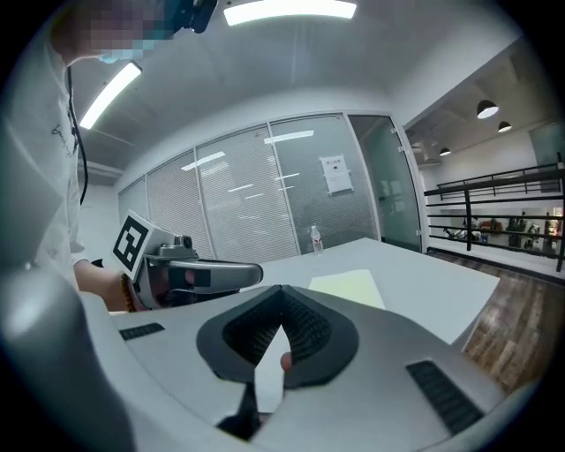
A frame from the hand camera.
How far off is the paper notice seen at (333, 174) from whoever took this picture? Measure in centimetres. Looks like 151.5 centimetres.
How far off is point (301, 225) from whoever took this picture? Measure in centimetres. Looks like 156.2 centimetres.
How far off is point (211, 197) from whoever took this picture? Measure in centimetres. Looks like 157.1 centimetres.
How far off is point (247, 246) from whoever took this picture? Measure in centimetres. Looks like 159.3 centimetres.
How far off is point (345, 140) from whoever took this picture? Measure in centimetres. Looks like 148.9 centimetres.
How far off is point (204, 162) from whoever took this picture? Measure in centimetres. Looks like 154.8 centimetres.
